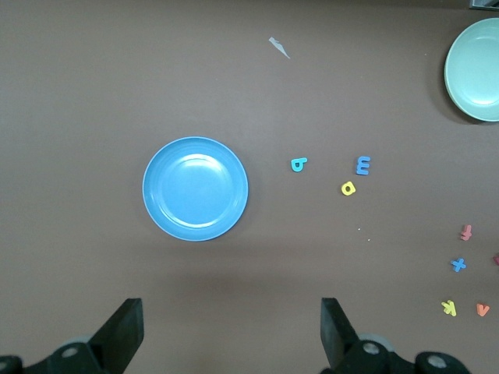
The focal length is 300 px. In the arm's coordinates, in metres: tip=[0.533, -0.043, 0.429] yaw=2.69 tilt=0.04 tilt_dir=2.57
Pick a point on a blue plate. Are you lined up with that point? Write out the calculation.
Blue plate: pixel (195, 186)
Going straight down, the gripper lands at: (238, 202)
Gap right in the picture ~ -0.082 m
Gap up in the picture ~ 0.032 m
Picture right, in the arm's axes = (cos(yaw), sin(yaw)) = (cos(2.69), sin(2.69)) = (-0.900, 0.436)
Picture up, in the arm's axes = (-sin(yaw), cos(yaw)) = (-0.436, -0.900)
Move = gap right * picture right + gap up * picture up = -0.082 * (-0.900, 0.436) + 0.032 * (-0.436, -0.900) = (0.060, -0.065) m
Goal = tip + move = (0.533, -0.043) + (0.060, -0.065) = (0.593, -0.108) m
Distance to move = sqrt(0.060**2 + (-0.065)**2) = 0.088 m
Lined up (within 0.02 m)? 0.088 >= 0.02, so no
